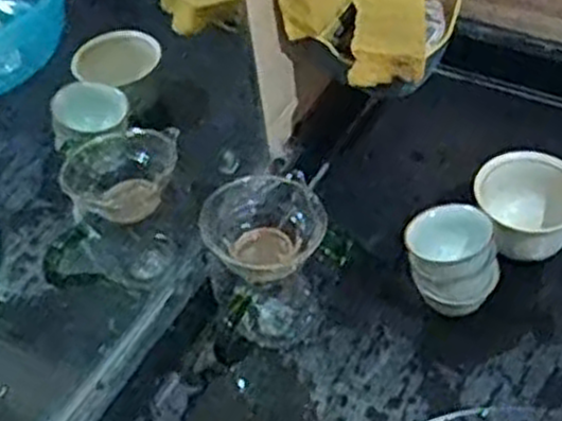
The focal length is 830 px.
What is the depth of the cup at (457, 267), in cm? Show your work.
Edge pixels: (451, 203), (451, 317)
Real span ~ 8.2 cm
Span in pixels = 317 - 203 = 114 px
Distance = focal length * real span / span in pixels = 830 * 8.2 / 114 = 59.7 cm
